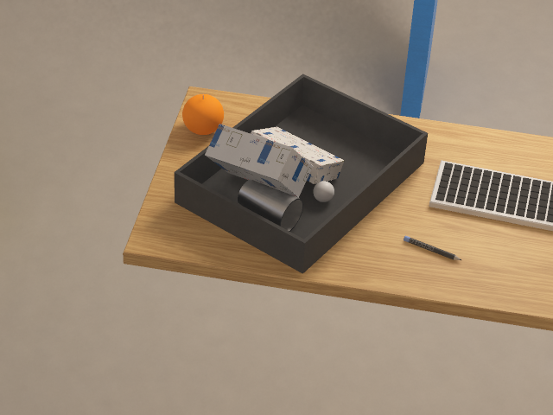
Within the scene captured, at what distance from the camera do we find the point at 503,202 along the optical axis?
2.520m

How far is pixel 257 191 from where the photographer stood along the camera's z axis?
2445 mm

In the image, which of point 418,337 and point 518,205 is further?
point 418,337

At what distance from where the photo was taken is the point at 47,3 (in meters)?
4.424

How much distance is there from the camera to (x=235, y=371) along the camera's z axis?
10.676 ft

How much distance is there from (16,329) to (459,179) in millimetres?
1307

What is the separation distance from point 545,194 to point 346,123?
42.4 cm

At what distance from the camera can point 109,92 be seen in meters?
4.070

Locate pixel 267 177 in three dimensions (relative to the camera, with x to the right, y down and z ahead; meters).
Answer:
(-0.016, -0.053, 2.391)

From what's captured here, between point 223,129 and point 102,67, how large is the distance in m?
1.793

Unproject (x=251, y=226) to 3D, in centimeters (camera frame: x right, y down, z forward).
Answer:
(-4.4, 3.3, 240.3)

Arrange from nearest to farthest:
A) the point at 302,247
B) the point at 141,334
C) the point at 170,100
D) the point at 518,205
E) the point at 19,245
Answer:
the point at 302,247
the point at 518,205
the point at 141,334
the point at 19,245
the point at 170,100

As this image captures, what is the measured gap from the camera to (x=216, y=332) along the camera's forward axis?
3.348 m

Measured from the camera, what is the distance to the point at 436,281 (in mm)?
2381

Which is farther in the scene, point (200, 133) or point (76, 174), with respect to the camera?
point (76, 174)

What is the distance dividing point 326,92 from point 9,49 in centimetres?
182.2

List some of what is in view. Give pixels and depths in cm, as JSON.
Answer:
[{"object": "cup", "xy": [271, 204], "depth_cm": 242.1}, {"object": "ball", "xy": [323, 191], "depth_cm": 249.7}]

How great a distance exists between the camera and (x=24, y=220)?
3.630 m
